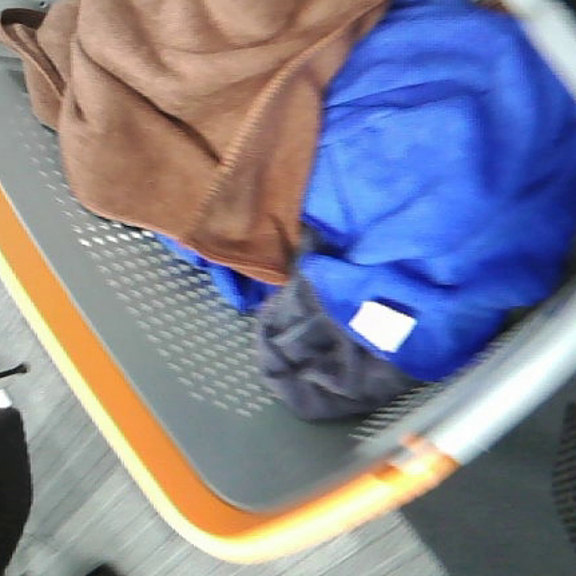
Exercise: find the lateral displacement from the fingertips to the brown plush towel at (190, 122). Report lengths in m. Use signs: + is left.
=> 0.056
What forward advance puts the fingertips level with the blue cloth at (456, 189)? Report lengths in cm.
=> 20.8
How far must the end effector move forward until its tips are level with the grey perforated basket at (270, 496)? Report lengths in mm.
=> 155
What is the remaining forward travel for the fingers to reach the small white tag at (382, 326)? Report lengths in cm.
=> 22.5
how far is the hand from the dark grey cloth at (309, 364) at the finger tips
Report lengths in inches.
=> 10.5
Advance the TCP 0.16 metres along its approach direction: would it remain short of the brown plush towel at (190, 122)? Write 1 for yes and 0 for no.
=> 1
